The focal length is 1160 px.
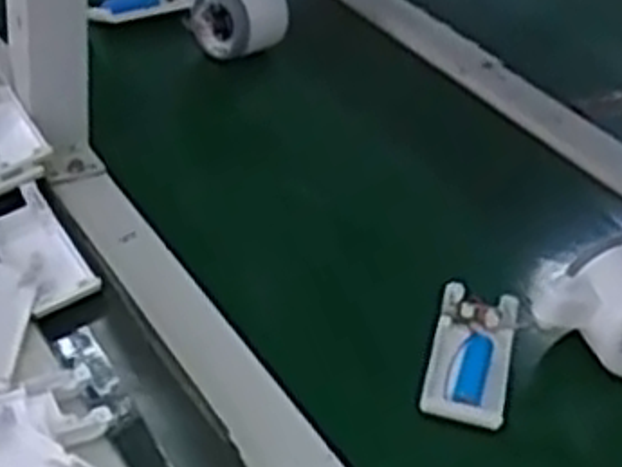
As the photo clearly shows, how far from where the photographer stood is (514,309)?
63.8 centimetres

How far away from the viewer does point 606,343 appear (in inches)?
23.96

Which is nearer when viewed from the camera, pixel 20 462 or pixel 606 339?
pixel 20 462

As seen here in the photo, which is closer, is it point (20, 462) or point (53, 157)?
point (20, 462)

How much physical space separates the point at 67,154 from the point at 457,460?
1.001ft

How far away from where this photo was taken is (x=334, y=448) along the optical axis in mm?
551

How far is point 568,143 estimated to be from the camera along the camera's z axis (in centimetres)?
81.5

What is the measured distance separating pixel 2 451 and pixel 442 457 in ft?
0.668

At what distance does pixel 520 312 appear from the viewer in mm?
637

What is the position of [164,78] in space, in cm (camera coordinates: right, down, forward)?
(-11.0, -11.6, 86.3)

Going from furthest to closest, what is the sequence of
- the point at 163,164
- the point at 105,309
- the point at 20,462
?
the point at 163,164, the point at 105,309, the point at 20,462

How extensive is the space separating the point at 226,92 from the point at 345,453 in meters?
0.379

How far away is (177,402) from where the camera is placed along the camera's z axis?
54.5cm

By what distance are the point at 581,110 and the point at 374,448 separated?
0.413 m

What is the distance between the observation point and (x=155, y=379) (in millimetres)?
556

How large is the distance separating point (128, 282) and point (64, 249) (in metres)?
0.040

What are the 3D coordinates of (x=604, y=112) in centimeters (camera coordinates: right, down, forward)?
(21.8, -9.1, 88.5)

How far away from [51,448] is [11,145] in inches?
9.20

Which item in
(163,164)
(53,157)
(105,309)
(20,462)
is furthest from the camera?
(163,164)

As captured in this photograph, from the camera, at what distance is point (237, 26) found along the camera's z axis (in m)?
0.870

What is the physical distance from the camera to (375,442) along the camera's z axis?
0.557 meters

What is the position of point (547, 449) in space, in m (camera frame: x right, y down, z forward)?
(0.113, 0.103, 0.580)
